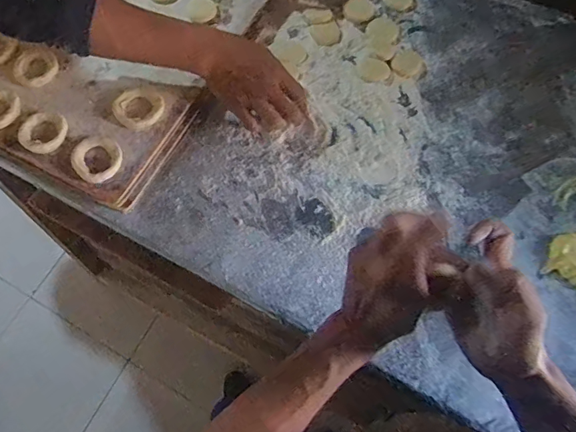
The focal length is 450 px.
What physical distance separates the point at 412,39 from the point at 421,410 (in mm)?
546

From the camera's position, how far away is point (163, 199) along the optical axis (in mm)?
591

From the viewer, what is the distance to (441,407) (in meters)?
0.52

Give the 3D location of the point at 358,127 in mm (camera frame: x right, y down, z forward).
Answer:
(98, -128, 662)

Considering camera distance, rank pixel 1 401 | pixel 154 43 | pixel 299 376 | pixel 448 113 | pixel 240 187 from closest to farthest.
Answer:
pixel 299 376, pixel 154 43, pixel 240 187, pixel 448 113, pixel 1 401

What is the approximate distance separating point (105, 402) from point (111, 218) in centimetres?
101.5

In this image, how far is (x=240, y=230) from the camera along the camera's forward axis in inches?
22.89

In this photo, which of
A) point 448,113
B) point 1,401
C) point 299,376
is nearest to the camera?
point 299,376

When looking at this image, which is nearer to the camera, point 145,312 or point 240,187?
point 240,187

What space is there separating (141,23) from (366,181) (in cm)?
35.6

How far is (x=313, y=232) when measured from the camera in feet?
1.95

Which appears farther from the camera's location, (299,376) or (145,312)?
(145,312)

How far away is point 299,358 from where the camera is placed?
1.366ft

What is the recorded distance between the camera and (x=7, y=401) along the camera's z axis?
135.1 cm

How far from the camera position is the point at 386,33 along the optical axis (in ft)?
2.47

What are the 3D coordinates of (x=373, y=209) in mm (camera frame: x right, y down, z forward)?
(109, -9, 613)

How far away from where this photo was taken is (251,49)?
57.4 centimetres

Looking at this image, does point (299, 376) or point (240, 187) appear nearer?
point (299, 376)

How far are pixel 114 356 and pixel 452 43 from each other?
4.178 ft

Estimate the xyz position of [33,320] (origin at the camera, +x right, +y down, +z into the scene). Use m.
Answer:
(-0.857, 0.351, 1.445)

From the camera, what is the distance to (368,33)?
74.4 centimetres

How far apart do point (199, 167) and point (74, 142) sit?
0.564 ft

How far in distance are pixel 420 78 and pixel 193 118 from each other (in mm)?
351
